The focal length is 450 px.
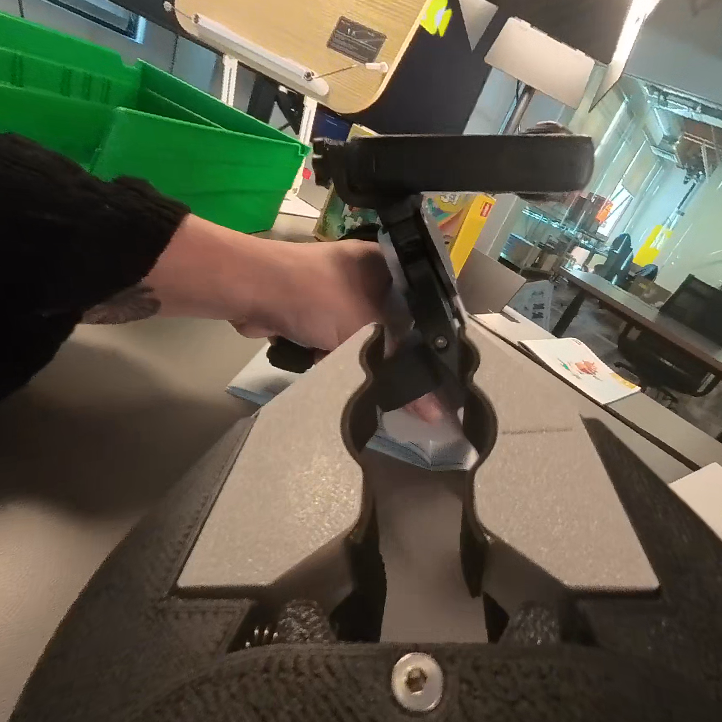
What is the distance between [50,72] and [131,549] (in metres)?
0.523

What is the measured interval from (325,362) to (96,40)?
10.282 ft

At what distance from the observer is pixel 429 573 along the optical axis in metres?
0.199

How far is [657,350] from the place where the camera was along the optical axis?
2586mm

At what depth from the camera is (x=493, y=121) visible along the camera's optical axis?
4.736 m

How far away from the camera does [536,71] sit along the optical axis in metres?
0.724

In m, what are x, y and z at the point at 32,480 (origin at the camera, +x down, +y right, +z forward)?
(0.043, -0.115, 0.180)

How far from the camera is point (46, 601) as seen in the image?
0.147 m

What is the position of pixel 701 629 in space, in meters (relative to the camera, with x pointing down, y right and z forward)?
(0.035, 0.044, 0.052)

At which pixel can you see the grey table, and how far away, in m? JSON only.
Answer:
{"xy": [0, 559], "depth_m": 0.154}

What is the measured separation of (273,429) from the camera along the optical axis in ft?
0.313

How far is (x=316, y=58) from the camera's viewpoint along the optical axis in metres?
0.580

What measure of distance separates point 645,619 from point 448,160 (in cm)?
19.2

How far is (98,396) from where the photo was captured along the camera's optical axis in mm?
227

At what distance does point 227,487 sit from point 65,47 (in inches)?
21.06
